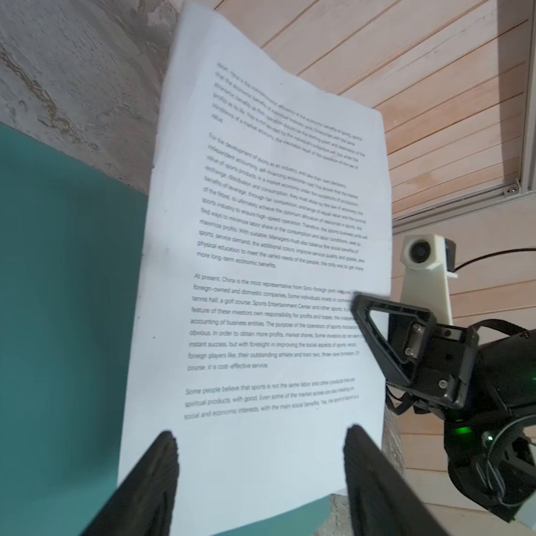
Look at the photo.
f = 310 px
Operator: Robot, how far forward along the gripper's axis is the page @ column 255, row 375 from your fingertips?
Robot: 9.1 cm.
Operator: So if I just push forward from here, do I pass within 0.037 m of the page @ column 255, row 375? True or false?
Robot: False.
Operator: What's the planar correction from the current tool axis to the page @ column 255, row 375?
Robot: Left by 0.1 cm, then down by 6.3 cm.
